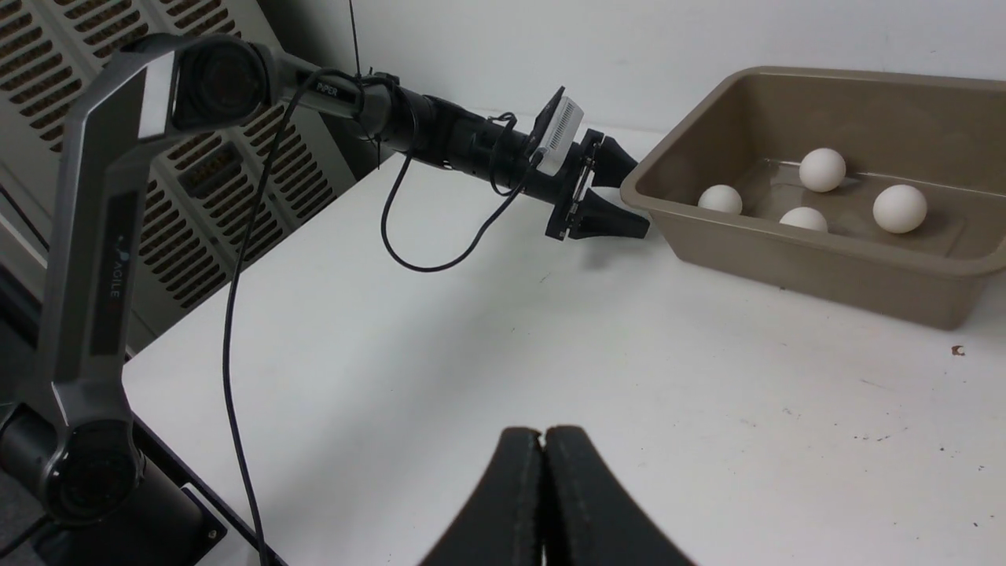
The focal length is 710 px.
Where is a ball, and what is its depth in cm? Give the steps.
Location: (822, 166)
Opposite edges: (822, 148), (822, 192)
Span in the image = 192 - 148 = 44 px
Physical span: about 3.9 cm
Depth = focal length * physical span / span in the image = 710 * 3.9 / 44 = 62.9 cm
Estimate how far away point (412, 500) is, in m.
0.57
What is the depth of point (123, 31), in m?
0.92
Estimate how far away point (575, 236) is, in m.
0.70
